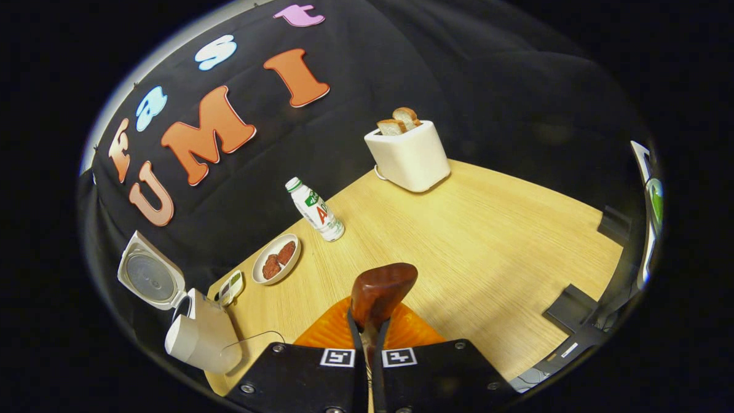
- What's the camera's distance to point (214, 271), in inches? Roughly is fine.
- Roughly 29 in from the viewpoint.
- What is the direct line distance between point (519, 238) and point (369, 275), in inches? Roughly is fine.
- I'd say 10 in.
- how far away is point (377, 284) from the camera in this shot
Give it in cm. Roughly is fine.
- 8 cm, roughly.
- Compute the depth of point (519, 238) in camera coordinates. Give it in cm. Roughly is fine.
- Approximately 22 cm.
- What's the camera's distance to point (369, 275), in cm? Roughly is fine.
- I'd say 9 cm.
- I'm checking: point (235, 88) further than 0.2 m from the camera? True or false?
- true
